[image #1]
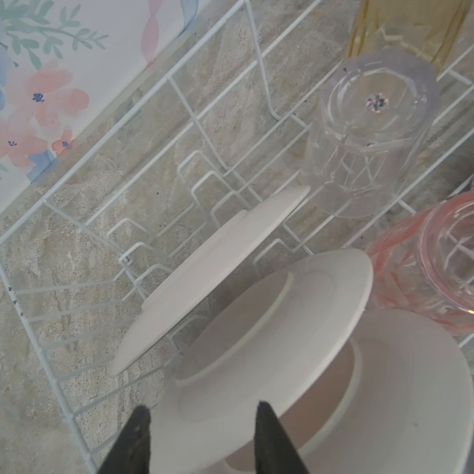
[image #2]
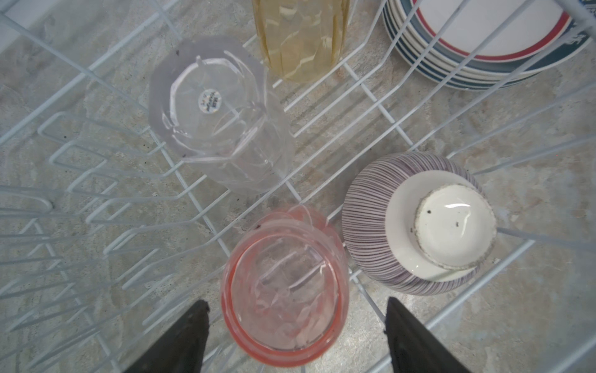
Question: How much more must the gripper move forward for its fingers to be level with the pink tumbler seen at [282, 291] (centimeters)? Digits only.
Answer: 1.0

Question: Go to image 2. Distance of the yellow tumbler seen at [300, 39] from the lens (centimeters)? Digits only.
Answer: 15.7

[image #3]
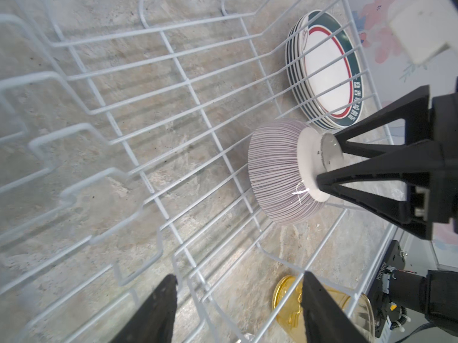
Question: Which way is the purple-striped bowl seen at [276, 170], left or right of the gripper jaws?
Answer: right

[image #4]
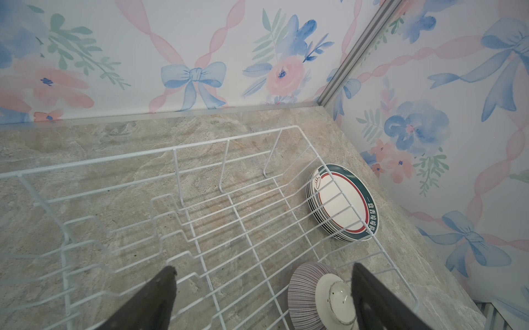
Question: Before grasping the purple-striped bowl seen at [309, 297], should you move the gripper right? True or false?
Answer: True.

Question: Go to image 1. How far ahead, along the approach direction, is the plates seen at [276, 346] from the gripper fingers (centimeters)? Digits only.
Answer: 4.2

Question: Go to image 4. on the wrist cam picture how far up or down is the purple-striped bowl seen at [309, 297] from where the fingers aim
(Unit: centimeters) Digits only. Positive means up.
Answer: -18.7

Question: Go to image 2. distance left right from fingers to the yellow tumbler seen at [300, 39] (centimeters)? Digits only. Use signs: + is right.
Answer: +0.8

